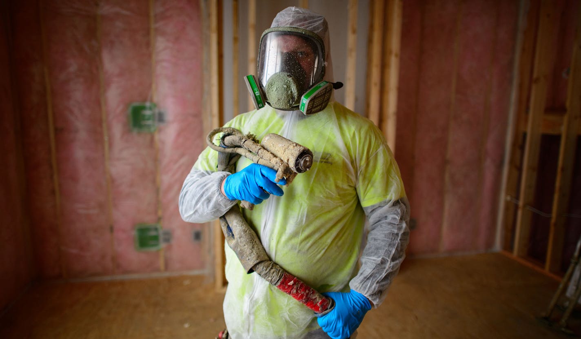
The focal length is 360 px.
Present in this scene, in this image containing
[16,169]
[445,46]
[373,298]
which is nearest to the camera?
[373,298]

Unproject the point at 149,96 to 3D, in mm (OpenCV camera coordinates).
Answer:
(-1122, -578, 2855)

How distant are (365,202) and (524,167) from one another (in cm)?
289

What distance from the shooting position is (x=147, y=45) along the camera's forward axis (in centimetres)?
279

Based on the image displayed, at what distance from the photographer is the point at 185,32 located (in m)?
2.81

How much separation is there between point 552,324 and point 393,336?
1153 mm

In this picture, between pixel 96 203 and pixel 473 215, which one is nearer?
pixel 96 203

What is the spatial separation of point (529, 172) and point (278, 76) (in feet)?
10.5

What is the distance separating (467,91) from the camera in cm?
339

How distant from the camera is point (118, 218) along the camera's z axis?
2.98 meters

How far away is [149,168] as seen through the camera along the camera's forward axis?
2.95 metres

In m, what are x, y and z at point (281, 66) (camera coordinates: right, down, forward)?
(-0.03, -0.33, 1.14)

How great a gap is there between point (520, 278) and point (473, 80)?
72.1 inches

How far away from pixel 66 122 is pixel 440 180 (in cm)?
330

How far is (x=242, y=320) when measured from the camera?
1.23 metres

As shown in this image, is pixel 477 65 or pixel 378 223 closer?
pixel 378 223

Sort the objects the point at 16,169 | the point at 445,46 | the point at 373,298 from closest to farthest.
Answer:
the point at 373,298 → the point at 16,169 → the point at 445,46

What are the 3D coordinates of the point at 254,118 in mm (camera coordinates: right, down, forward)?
(-127, -183, 1280)

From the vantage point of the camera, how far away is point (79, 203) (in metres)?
2.90

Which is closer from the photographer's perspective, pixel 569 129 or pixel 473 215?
pixel 569 129

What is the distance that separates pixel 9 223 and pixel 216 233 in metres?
1.46

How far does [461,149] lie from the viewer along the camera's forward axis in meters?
3.48

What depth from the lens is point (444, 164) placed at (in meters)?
3.47
